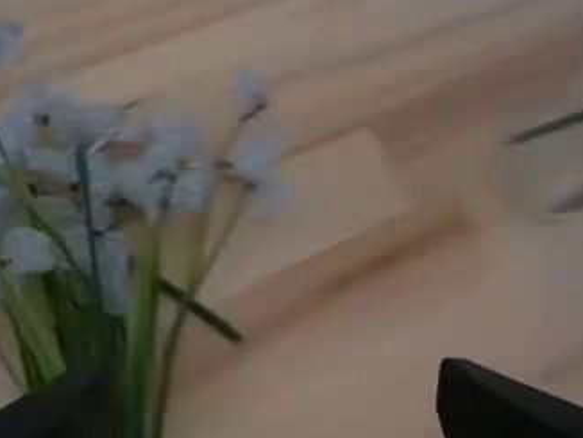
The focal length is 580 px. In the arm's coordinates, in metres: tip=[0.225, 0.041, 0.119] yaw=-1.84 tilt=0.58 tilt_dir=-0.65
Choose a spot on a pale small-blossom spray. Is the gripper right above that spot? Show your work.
Pale small-blossom spray: at (38, 188)
Spot straight below the gripper: (178, 389)
Offset right in the image: about -0.058 m
Offset up in the image: about 0.080 m
Image right, in the arm's axes = (cos(yaw), sin(yaw)) = (cos(-1.84), sin(-1.84)) = (-0.266, -0.964)
Image up, in the arm's axes = (-sin(yaw), cos(yaw)) = (0.964, -0.266)
Move = offset right * image right + offset up * image up = -0.058 * (-0.266, -0.964) + 0.080 * (0.964, -0.266) = (0.093, 0.035) m
Target = tip + move = (0.225, 0.041) + (0.093, 0.035) = (0.318, 0.076) m
Distance to move = sqrt(0.093^2 + 0.035^2) = 0.099 m
Lined up (within 0.02 m)? 0.099 >= 0.02, so no
